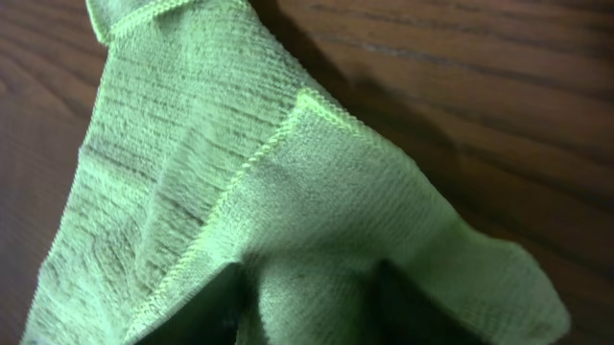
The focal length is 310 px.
In the wrist camera image, what side-to-side and up-down translation aligns the tool tip with the cloth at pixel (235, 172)?

Left 28 mm and up 19 mm.

Along the gripper's forward direction, how far do the fingertips have left to the cloth?

~41 mm.

